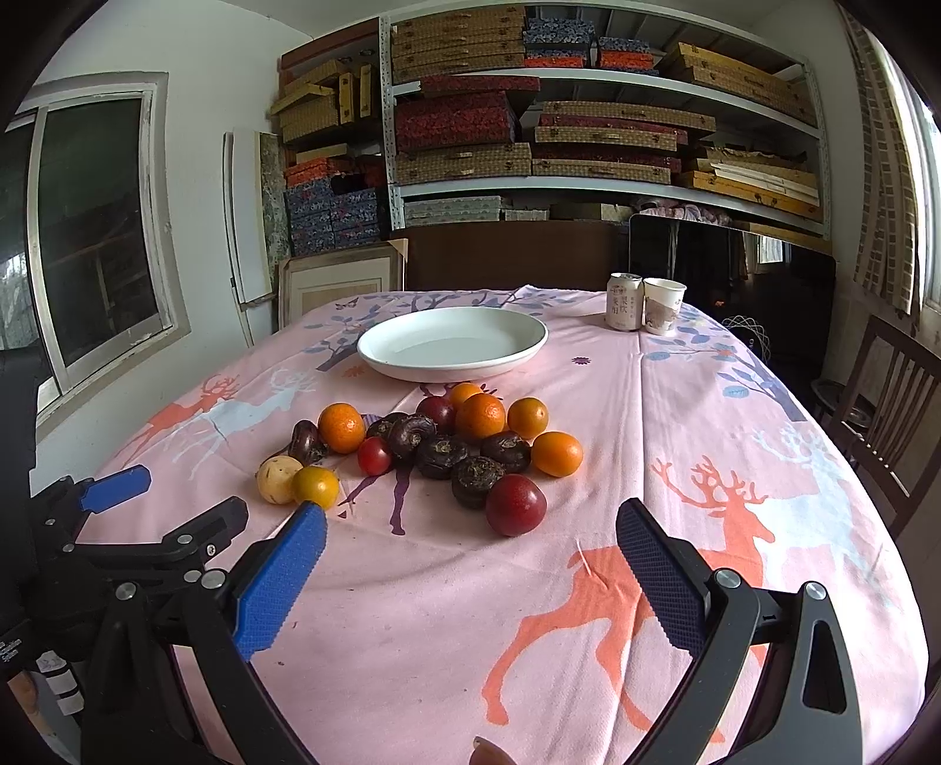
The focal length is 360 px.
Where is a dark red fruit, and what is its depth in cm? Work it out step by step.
Location: (374, 455)
Endpoints: (365, 439), (382, 473)
Apparent size = √((382 − 365)² + (473 − 439)²) = 38 px
True size ≈ 3.2 cm
Depth = focal length × true size / apparent size = 360 × 3.2 / 38 = 30.3 cm
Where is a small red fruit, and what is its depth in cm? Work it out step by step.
Location: (514, 500)
Endpoints: (492, 528), (535, 485)
Apparent size = √((535 − 492)² + (528 − 485)²) = 61 px
True size ≈ 3.9 cm
Depth = focal length × true size / apparent size = 360 × 3.9 / 61 = 23.0 cm
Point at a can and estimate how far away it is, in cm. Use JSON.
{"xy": [625, 288], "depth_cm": 52.6}
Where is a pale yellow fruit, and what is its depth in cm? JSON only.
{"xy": [276, 474], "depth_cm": 25.2}
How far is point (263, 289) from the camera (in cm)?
144.6
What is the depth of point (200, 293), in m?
1.116
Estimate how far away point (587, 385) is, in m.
0.404
